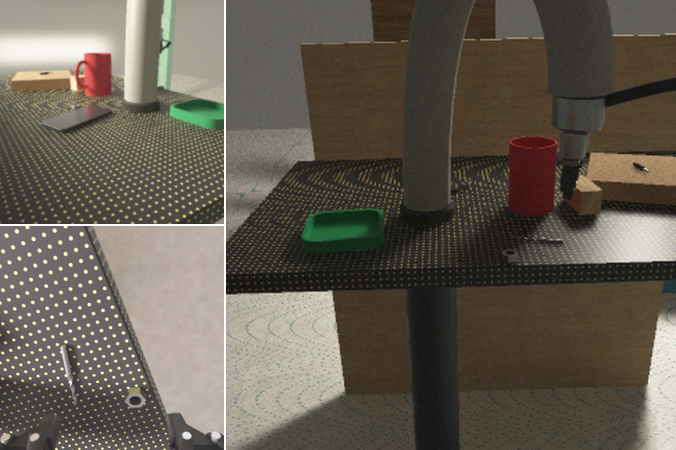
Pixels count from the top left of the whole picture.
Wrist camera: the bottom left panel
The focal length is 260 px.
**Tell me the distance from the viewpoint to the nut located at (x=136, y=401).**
27.6 centimetres

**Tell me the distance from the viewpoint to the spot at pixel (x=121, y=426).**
30.3 centimetres

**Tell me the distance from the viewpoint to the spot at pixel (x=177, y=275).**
104.4 centimetres

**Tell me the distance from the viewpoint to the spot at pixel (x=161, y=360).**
126.0 centimetres

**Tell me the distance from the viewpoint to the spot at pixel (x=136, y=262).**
103.1 centimetres

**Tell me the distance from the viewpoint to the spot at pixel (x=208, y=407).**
139.7 centimetres

